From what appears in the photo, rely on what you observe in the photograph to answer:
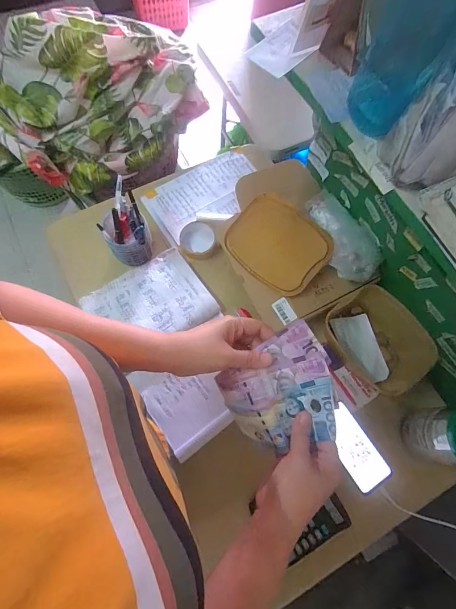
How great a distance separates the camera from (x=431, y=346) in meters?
0.615

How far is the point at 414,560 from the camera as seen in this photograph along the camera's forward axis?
1082 mm

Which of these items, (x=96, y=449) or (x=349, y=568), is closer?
(x=96, y=449)

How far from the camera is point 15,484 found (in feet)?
0.539

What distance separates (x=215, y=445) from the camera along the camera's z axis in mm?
697

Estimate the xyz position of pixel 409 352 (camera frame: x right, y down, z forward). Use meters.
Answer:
(0.361, 0.094, 0.651)

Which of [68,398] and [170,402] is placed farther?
[170,402]

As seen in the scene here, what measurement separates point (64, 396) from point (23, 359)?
0.114 ft

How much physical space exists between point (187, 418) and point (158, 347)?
1.036 feet

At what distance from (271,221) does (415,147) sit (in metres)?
0.341

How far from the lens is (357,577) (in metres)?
1.123

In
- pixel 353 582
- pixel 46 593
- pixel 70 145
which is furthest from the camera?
pixel 353 582

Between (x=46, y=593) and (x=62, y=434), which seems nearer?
(x=46, y=593)

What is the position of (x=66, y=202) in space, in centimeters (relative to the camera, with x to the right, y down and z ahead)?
(-75.4, -47.6, 152.5)

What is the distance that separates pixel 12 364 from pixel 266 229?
0.552m

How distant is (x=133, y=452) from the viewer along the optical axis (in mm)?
239

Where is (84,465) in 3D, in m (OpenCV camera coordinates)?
(-0.089, 0.099, 0.202)

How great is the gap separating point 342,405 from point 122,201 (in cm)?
59.8

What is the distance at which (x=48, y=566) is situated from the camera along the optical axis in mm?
158

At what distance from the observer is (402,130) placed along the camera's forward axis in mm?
365

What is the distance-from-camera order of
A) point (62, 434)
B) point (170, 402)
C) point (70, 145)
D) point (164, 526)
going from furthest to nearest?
point (70, 145) → point (170, 402) → point (164, 526) → point (62, 434)

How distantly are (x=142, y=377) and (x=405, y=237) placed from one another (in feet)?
1.842

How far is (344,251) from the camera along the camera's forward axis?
0.612m
